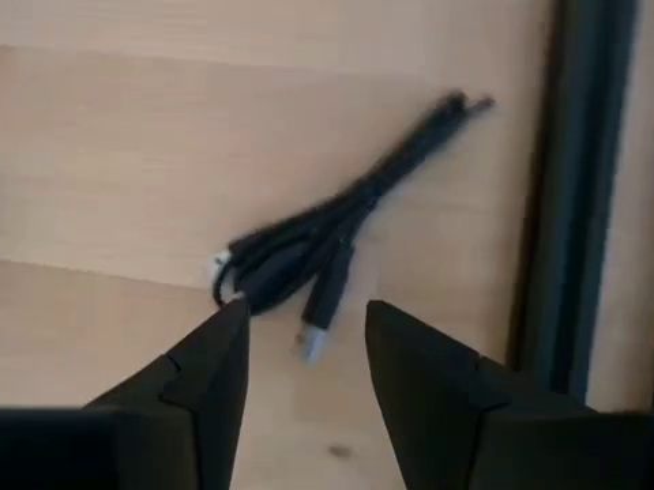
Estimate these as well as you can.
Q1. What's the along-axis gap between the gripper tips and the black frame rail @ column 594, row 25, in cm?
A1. Approximately 7.8 cm.

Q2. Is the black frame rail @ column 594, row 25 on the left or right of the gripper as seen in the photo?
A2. That's right.

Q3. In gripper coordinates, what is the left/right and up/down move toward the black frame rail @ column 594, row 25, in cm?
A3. You'd move 10.4 cm right and 7.4 cm up.

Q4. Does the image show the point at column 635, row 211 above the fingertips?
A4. Yes.

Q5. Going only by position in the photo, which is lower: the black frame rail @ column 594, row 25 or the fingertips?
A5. The fingertips are lower in the photo.

